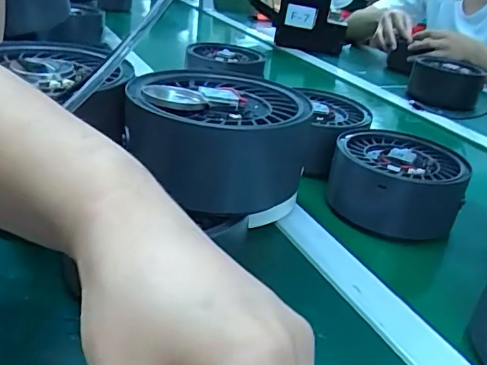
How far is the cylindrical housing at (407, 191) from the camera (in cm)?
52.3
